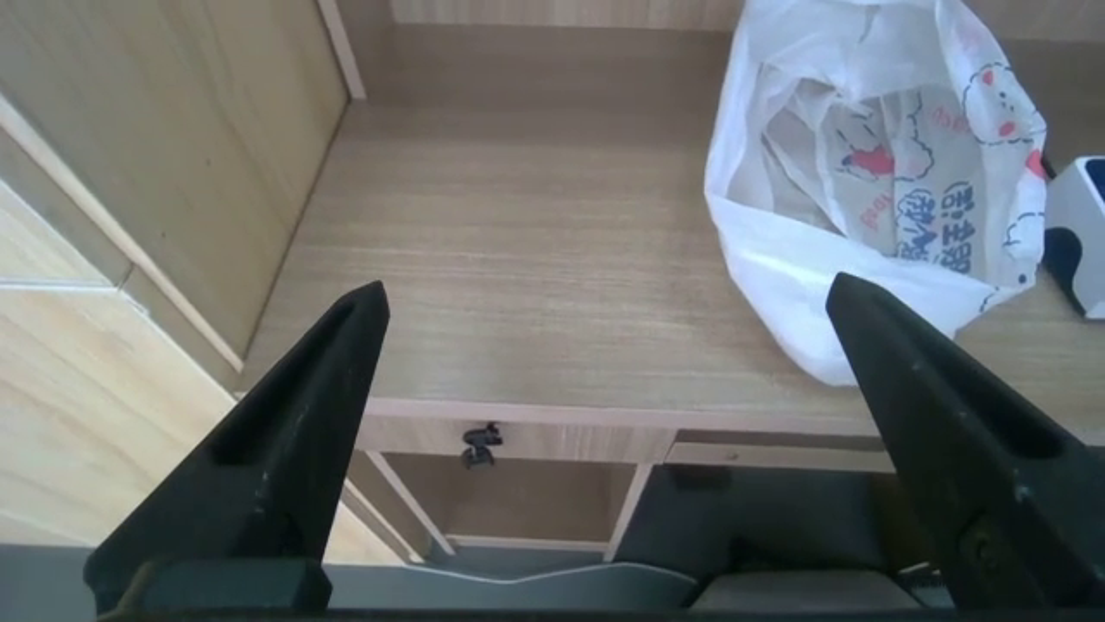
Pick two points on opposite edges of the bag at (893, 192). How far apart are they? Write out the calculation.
True span: about 24.0 cm
Edge pixels: (707, 192), (1045, 192)
Apparent span = 1045 - 707 = 338 px
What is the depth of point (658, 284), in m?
0.445
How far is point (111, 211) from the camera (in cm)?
28.3
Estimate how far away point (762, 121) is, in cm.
53.3
